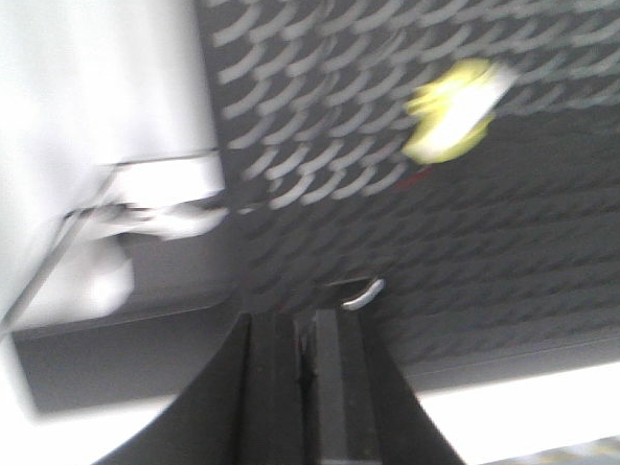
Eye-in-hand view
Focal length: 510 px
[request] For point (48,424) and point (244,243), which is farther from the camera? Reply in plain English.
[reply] Depth comparison of point (48,424) and point (244,243): the farther is point (48,424).
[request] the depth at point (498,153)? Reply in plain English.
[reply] The photo places point (498,153) at a depth of 26 cm.
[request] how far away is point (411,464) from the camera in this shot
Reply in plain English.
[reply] The camera depth at point (411,464) is 7 cm.
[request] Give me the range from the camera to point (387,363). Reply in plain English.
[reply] The estimated depth of point (387,363) from the camera is 9 cm.
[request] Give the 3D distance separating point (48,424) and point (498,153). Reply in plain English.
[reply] The straight-line distance between point (48,424) and point (498,153) is 29 cm.
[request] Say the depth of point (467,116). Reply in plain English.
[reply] Relative to the camera, point (467,116) sits at a depth of 25 cm.
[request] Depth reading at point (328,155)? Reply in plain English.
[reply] In this image, the depth of point (328,155) is roughly 25 cm.
